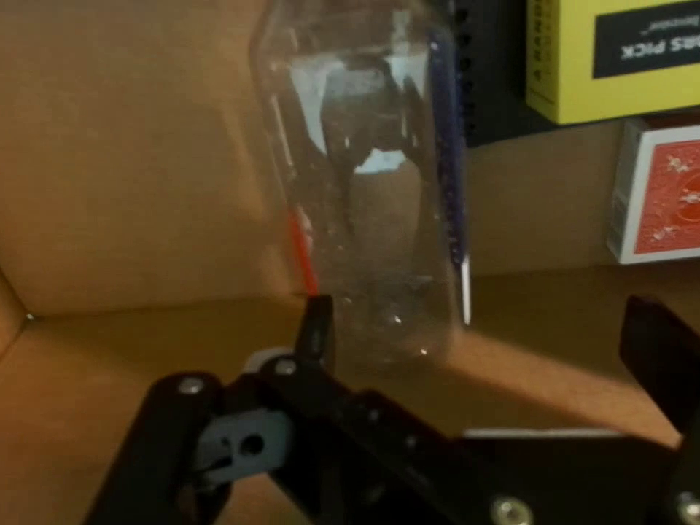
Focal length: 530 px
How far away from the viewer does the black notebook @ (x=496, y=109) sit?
207 mm

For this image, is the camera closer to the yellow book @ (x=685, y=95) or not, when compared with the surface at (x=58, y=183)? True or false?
true

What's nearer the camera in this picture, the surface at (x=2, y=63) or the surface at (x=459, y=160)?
the surface at (x=459, y=160)

